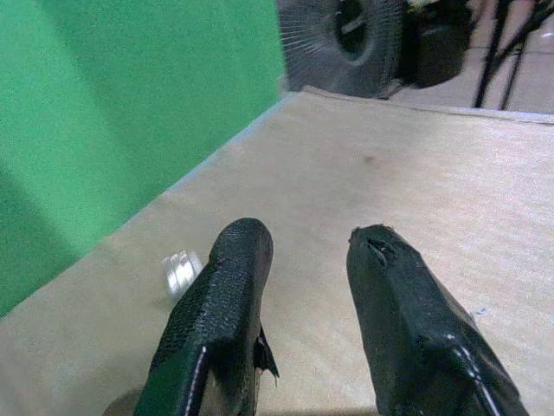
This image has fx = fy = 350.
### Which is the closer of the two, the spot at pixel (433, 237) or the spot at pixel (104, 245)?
spot at pixel (433, 237)

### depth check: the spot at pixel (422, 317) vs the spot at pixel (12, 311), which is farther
spot at pixel (12, 311)

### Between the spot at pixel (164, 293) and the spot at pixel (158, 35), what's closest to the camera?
spot at pixel (164, 293)

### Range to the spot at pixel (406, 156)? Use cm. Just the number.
34.7

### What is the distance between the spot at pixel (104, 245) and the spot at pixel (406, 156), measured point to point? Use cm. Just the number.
30.7

